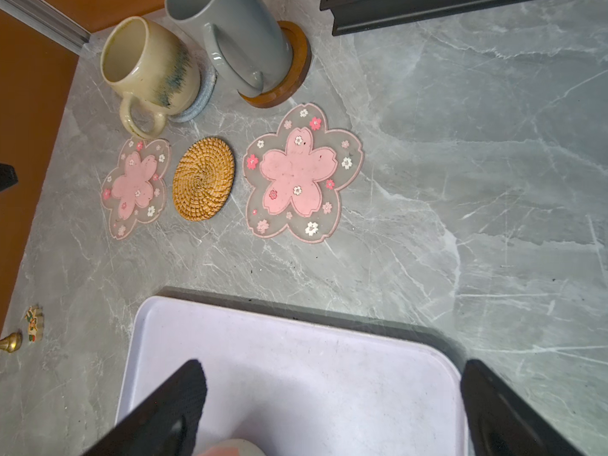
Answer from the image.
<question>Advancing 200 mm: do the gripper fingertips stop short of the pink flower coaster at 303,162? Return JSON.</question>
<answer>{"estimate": true}</answer>
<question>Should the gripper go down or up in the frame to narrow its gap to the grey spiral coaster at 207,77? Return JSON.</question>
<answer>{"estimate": "up"}</answer>
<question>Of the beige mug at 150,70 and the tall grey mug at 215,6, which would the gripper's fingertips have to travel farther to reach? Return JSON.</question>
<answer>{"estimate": "beige mug"}</answer>
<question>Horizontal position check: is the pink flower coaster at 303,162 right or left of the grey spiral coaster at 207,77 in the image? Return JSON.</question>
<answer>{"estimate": "right"}</answer>
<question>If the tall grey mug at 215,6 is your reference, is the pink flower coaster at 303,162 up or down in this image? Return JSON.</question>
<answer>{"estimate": "down"}</answer>
